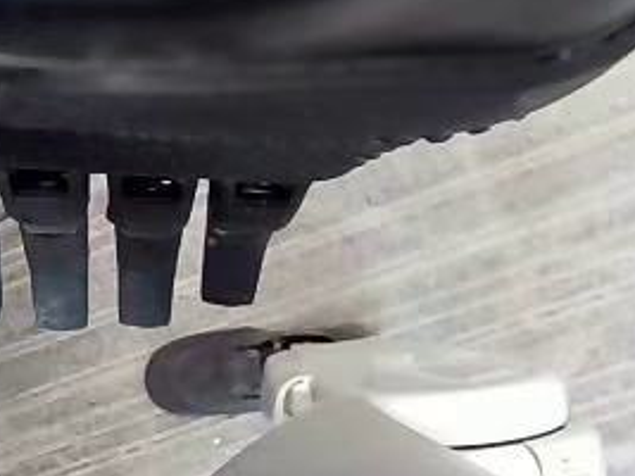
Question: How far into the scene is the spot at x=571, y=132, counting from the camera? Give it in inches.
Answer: Maybe 24 inches.

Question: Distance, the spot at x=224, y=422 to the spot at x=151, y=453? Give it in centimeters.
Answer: 7 centimeters

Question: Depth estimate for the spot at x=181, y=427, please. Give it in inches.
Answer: The camera is 23 inches from the spot at x=181, y=427.

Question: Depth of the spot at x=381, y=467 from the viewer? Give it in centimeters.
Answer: Roughly 17 centimeters.

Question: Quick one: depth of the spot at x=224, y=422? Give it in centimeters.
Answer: Somewhere near 59 centimeters.

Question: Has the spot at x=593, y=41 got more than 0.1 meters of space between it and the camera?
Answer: no

